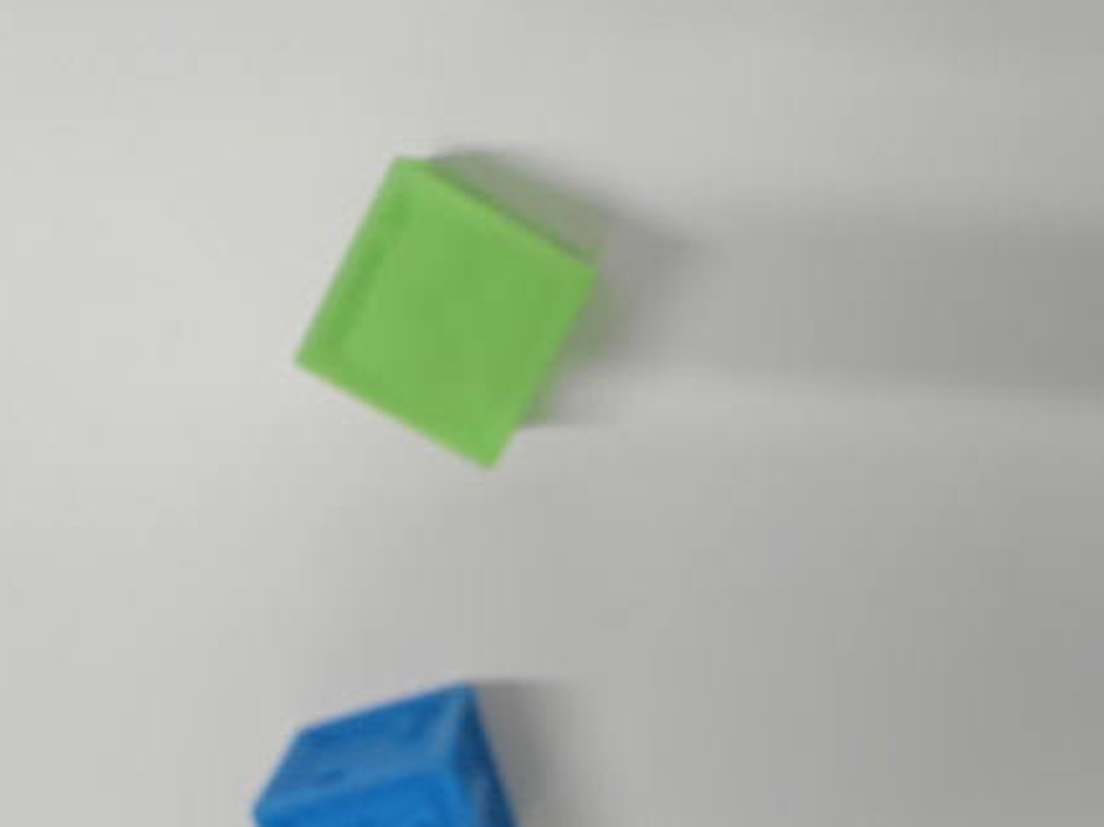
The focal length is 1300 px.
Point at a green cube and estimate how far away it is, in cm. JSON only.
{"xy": [450, 304], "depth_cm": 30.7}
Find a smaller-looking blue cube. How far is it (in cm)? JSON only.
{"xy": [383, 815], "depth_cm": 33.9}
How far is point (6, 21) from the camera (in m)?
0.337
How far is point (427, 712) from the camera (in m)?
0.372
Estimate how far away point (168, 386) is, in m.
0.361
